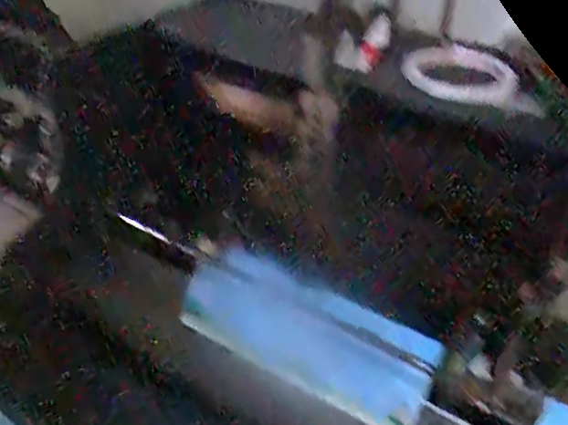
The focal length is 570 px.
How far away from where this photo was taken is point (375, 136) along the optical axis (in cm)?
53.8

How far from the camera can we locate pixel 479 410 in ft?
1.896

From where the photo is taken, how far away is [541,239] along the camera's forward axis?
1.815ft

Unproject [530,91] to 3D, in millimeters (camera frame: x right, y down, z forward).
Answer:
(230, -113, 532)

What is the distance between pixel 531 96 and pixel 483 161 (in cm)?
7.4

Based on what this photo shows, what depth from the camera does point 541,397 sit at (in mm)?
564

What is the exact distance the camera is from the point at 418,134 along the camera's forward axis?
0.547m

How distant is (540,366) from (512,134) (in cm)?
23.0

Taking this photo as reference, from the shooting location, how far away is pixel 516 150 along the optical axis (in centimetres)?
54.7

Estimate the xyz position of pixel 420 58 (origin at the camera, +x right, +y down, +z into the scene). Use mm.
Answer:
(129, -146, 539)

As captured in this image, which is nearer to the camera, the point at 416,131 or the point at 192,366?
the point at 416,131

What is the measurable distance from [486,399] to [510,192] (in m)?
0.209

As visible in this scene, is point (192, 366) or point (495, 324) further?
point (192, 366)

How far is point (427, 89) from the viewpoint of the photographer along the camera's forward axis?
0.536 metres

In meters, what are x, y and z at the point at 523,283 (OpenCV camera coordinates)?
(0.236, 0.070, 0.561)

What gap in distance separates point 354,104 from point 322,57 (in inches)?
2.31

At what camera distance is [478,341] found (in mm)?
578

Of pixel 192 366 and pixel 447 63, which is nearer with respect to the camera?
pixel 447 63

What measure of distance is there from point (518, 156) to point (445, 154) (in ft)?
0.225

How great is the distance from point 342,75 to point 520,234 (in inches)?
9.28

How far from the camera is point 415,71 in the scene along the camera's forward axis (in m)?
0.535
